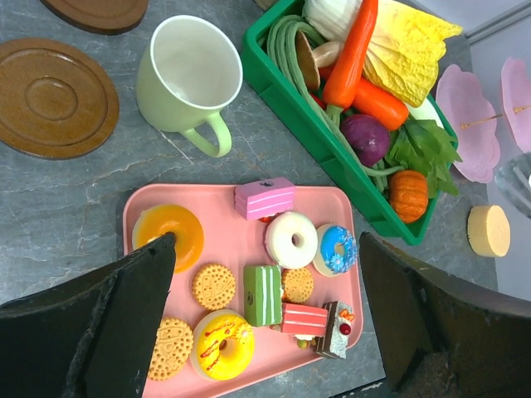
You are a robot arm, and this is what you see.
**Question:** Moving the pale-green mug away from the photo's centre by pushing: which side is the pusher on, left or right?
A) left
B) right
**Answer:** B) right

**Question:** Which way should the gripper drift, left or right, to bump into the pale-green mug?
A) left
B) right
**Answer:** A) left

